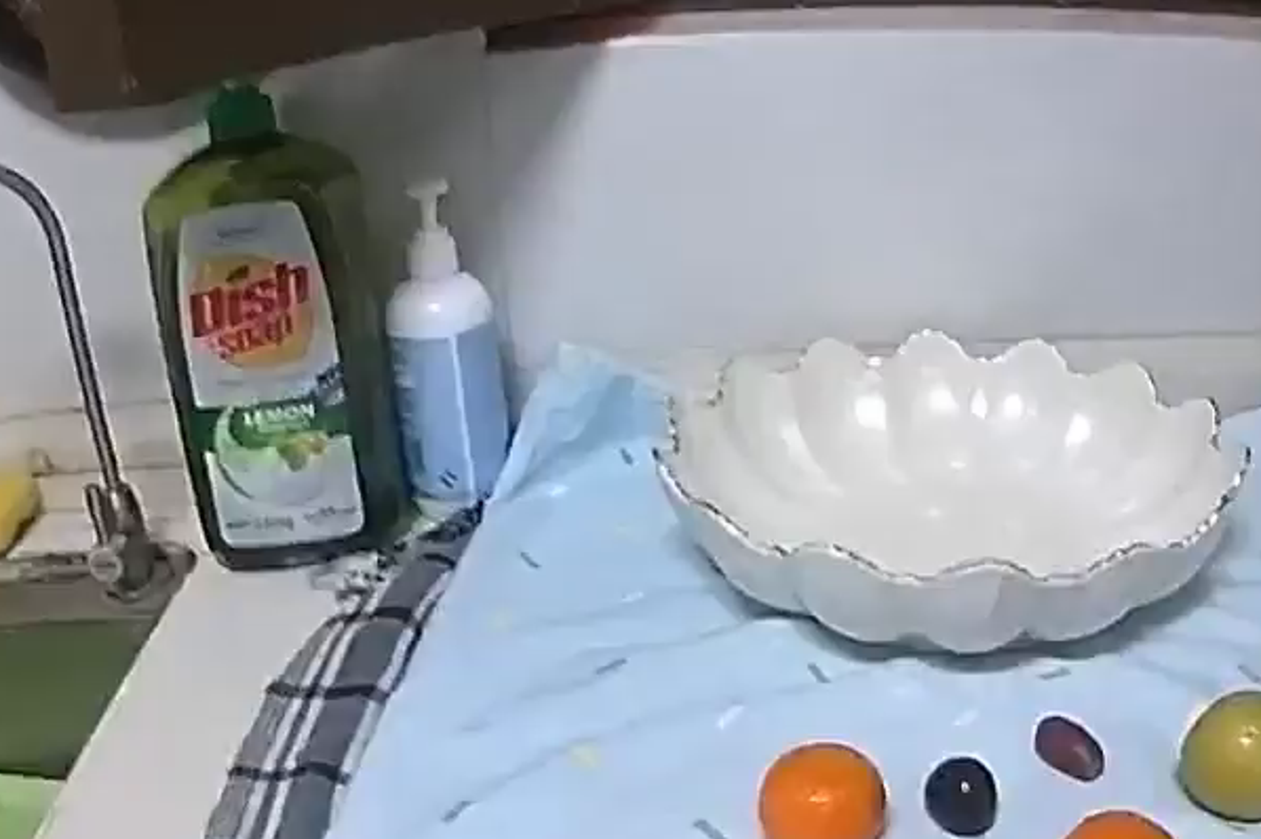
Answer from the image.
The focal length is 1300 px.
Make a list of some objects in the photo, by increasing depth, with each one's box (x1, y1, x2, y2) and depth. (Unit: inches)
green dish soap bottle: [146, 82, 409, 567]; 24.5 in
white pump bottle: [384, 181, 510, 506]; 26.5 in
white scalloped bowl: [658, 331, 1242, 653]; 27.1 in

